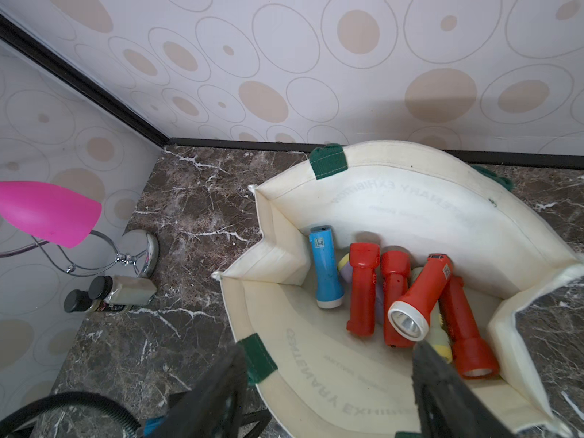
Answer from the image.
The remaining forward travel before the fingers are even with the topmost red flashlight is 16.3 centimeters.
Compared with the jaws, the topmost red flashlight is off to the right.
